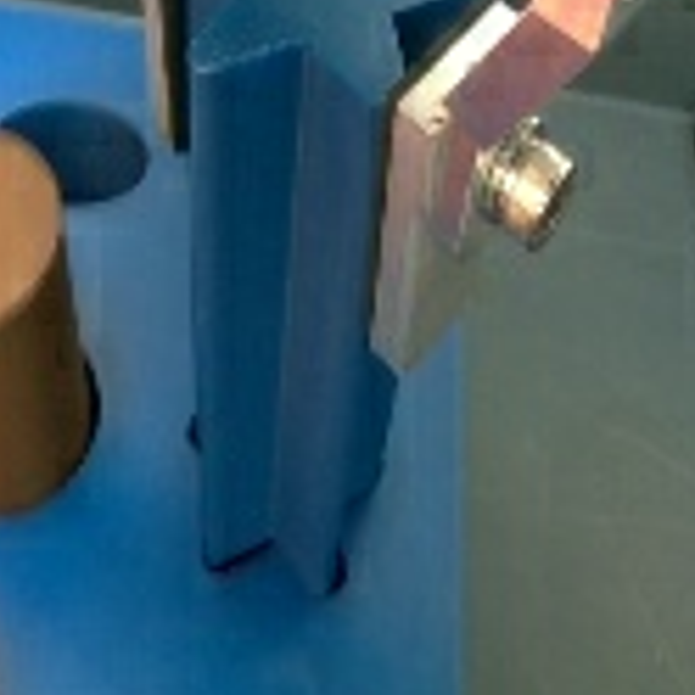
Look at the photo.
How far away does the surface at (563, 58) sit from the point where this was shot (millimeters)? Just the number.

106

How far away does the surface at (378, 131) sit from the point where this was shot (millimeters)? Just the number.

114

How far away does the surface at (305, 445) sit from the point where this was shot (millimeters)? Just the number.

159

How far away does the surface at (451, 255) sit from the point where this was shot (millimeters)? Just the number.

124

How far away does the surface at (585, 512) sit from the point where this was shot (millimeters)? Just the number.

270

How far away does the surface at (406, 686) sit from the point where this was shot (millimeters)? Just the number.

185

